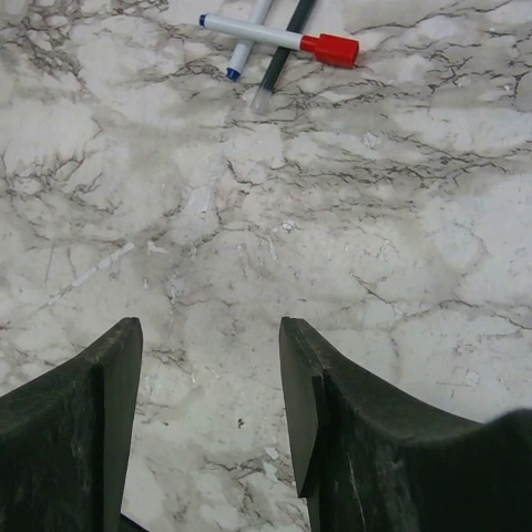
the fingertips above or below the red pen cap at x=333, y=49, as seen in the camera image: Below
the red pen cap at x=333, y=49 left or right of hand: Right
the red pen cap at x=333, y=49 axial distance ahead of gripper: 7.7 in
